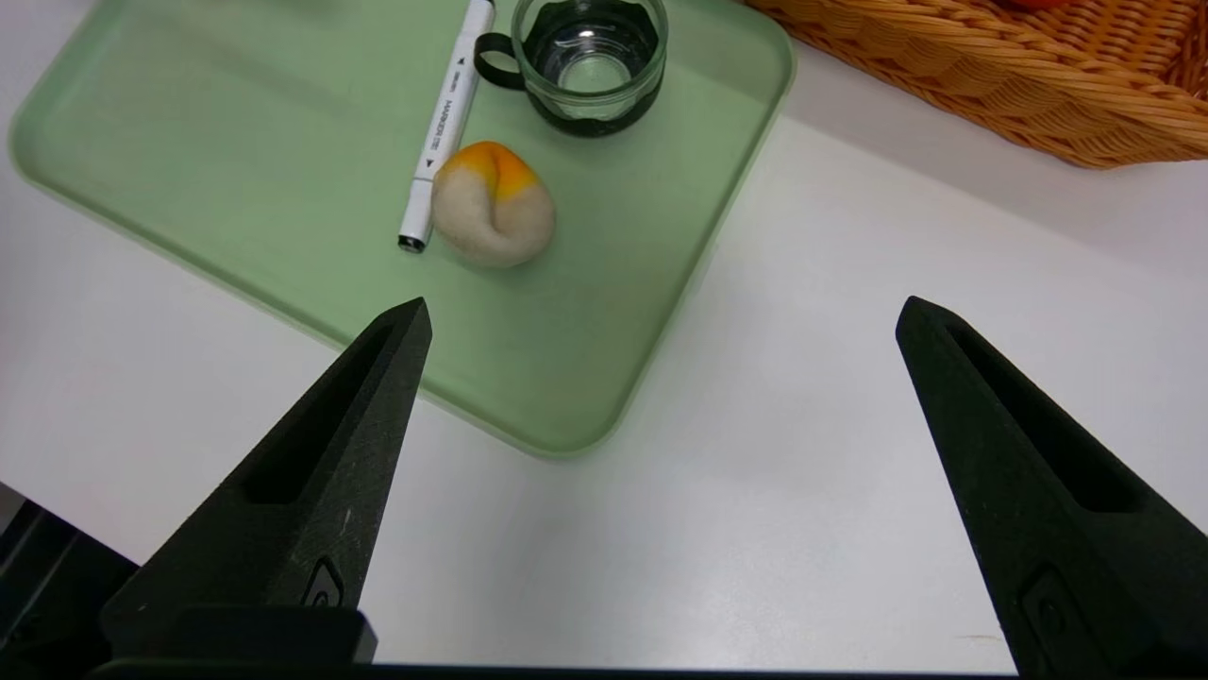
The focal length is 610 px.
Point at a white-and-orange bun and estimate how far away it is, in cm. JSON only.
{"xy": [493, 204], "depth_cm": 29.5}
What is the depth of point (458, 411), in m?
0.312
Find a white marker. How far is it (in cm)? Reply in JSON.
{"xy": [450, 114], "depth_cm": 33.3}
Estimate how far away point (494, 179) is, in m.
0.298
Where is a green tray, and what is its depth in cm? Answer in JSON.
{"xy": [220, 124], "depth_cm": 34.8}
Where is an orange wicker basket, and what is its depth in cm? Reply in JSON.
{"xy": [1076, 76], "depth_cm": 24.3}
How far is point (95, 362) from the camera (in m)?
0.325
